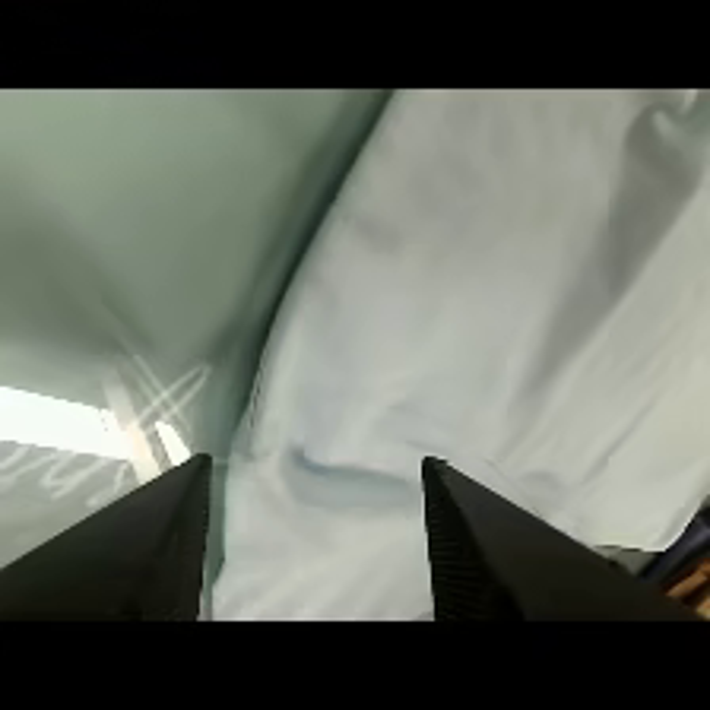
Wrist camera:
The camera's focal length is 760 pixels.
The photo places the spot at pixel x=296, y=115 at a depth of 6.4 in.
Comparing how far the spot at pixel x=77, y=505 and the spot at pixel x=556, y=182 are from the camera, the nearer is the spot at pixel x=77, y=505.
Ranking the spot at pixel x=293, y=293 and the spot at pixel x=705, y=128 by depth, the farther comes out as the spot at pixel x=705, y=128.
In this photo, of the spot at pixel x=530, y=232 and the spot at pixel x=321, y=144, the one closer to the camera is the spot at pixel x=321, y=144.
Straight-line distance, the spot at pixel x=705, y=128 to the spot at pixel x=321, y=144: 6.9 in.
